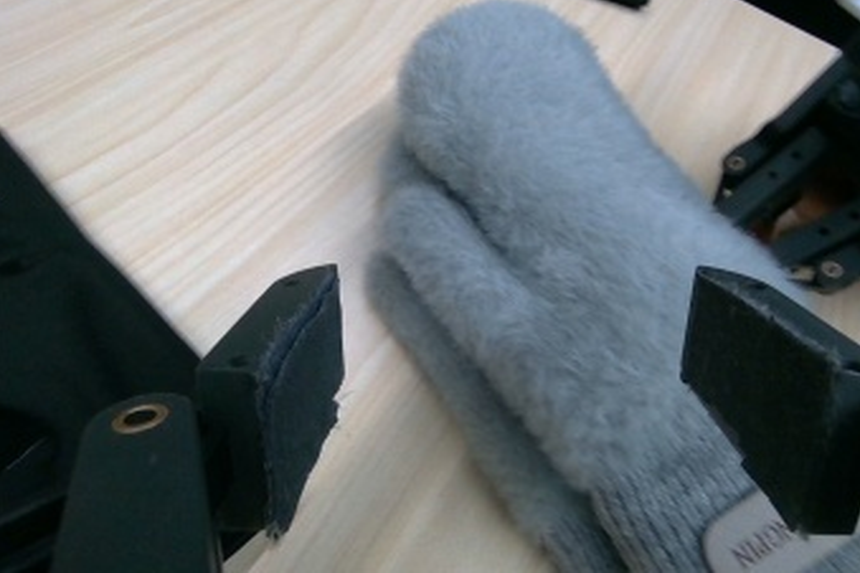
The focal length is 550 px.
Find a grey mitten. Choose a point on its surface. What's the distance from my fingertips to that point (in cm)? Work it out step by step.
Where the fingertips would meet: pixel (513, 305), depth ~ 11.4 cm
Grey mitten: pixel (551, 231), depth ~ 17.6 cm
Forward = object depth - fingertip depth = 17.6 - 11.4 = 6.2 cm
Right of the fingertips ~ 1.7 cm
Down from the fingertips ~ -1.9 cm
Distance = sqrt(forward**2 + right**2 + down**2) = sqrt(6.2**2 + 1.7**2 + (-1.9)**2) = 6.7 cm
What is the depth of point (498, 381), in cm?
17.1
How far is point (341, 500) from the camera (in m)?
0.168
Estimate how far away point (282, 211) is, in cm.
22.0
